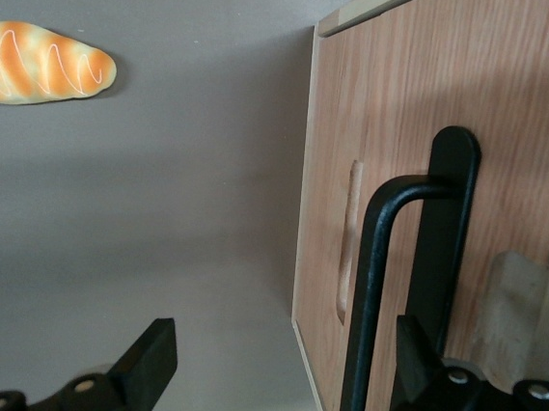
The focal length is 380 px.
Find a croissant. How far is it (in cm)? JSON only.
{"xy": [48, 63], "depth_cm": 29.9}
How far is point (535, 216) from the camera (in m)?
0.111
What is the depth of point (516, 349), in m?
0.117
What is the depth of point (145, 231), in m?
0.385
